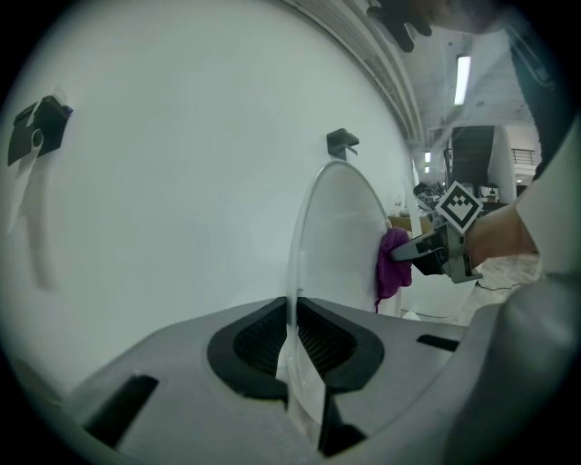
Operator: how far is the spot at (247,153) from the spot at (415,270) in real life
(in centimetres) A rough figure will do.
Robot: Roughly 113 cm.
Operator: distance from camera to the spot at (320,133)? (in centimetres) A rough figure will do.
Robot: Roughly 56 cm.
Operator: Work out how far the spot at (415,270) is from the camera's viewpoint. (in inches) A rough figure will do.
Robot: Roughly 28 in.
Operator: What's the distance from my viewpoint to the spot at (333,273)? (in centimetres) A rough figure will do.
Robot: Roughly 16 cm.
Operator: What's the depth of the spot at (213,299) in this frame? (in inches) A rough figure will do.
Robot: Roughly 13 in.
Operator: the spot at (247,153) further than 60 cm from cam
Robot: No.
